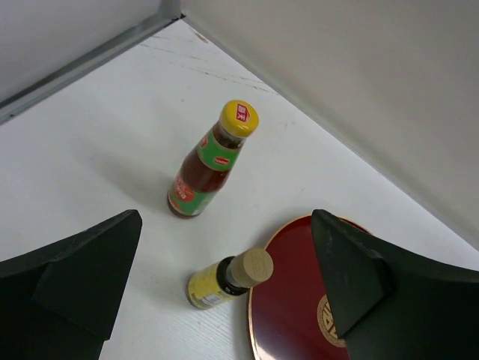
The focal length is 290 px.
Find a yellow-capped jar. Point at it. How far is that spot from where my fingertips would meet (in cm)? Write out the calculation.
Where the fingertips would meet: pixel (224, 216), depth ≈ 14.9 cm
Yellow-capped jar: pixel (202, 176), depth ≈ 29.9 cm
Ahead = object depth - fingertip depth = 29.9 - 14.9 = 15.0 cm
Right of the fingertips ≈ -2.7 cm
Down from the fingertips ≈ -2.4 cm
Straight-line distance = √(ahead² + right² + down²) = √(15.0² + (-2.7)² + (-2.4)²) = 15.4 cm
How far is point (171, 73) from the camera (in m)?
0.50
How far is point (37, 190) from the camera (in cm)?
33.2
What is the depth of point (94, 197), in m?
0.35
